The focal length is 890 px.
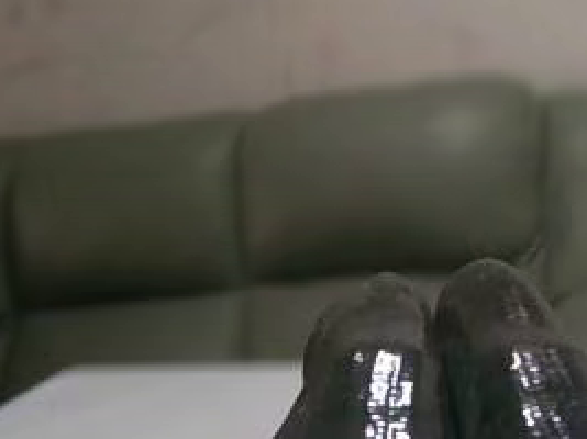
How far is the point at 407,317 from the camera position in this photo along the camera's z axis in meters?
0.08

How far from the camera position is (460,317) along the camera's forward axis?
0.08m

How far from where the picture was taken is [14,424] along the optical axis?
33.01 inches

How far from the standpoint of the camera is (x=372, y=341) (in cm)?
7.6

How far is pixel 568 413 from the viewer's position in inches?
2.61
